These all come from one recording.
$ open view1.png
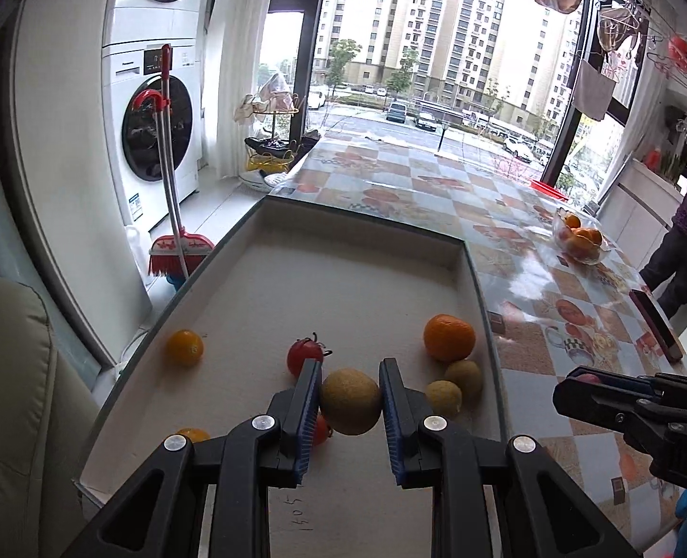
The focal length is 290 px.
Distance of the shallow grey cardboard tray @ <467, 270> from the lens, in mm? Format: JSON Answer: {"answer_mm": 254}
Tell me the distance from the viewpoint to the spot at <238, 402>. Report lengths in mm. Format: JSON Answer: {"answer_mm": 156}
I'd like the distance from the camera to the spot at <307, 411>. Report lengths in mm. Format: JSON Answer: {"answer_mm": 86}
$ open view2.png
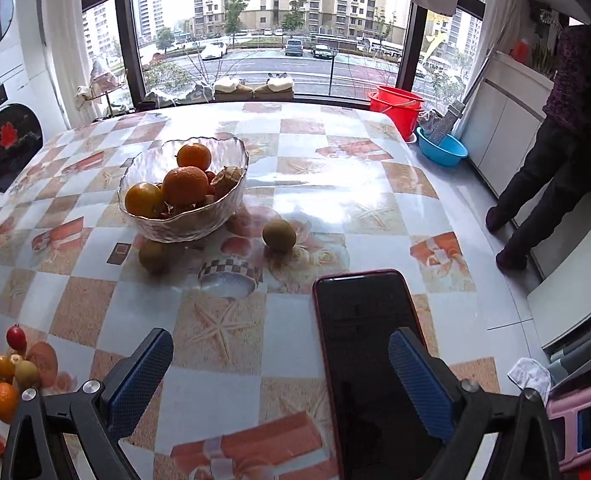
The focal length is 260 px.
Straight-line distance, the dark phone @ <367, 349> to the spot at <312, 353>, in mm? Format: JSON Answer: {"answer_mm": 38}
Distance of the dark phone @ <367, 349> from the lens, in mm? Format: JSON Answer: {"answer_mm": 159}
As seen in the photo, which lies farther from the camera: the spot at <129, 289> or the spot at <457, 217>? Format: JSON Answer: {"answer": "spot at <457, 217>"}
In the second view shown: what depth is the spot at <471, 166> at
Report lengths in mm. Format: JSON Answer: {"answer_mm": 1447}
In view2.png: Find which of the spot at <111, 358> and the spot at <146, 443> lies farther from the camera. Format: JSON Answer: {"answer": "spot at <111, 358>"}
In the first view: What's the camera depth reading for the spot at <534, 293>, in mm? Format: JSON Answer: {"answer_mm": 290}
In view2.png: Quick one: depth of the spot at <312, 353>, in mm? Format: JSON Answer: {"answer_mm": 166}
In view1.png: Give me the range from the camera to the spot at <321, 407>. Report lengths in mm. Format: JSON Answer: {"answer_mm": 106}
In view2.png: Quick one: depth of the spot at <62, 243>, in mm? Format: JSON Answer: {"answer_mm": 209}
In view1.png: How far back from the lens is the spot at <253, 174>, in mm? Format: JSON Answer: {"answer_mm": 1583}
